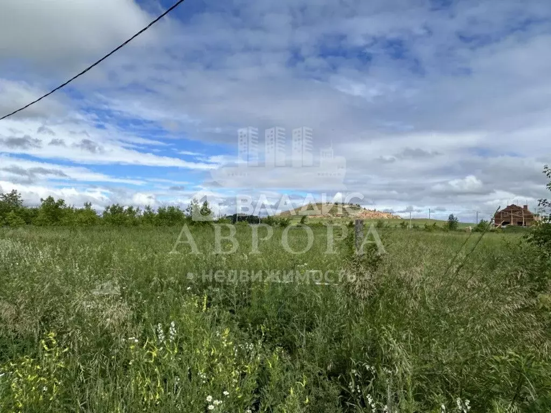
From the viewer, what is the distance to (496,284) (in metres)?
4.71

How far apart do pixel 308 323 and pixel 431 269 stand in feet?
6.92

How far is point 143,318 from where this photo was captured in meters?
4.14

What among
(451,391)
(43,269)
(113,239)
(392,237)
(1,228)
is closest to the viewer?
(451,391)

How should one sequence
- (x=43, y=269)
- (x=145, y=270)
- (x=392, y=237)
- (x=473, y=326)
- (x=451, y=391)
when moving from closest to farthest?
(x=451, y=391) → (x=473, y=326) → (x=43, y=269) → (x=145, y=270) → (x=392, y=237)

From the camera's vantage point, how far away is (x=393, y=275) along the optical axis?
4910 millimetres

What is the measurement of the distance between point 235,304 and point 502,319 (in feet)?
11.2

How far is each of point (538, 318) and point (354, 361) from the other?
3393mm

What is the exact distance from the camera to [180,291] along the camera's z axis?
497 cm

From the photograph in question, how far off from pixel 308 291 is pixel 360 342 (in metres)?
1.17

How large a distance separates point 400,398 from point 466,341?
40.3 inches

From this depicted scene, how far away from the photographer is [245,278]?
5402 millimetres

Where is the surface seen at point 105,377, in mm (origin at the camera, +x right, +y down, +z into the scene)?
(-1541, 1551, 3232)

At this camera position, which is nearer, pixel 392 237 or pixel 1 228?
pixel 392 237

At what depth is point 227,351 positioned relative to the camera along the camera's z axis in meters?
3.30

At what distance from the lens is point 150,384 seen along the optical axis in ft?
9.26

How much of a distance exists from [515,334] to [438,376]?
84.5 inches

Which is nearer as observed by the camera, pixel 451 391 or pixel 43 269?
pixel 451 391

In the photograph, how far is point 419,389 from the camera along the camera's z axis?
305cm

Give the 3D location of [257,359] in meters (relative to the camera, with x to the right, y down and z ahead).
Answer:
(-0.16, 1.34, 3.13)

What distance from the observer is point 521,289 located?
17.6 ft

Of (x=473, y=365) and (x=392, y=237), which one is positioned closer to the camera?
(x=473, y=365)

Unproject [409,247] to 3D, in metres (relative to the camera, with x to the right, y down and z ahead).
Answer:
(2.56, 0.78, 6.83)
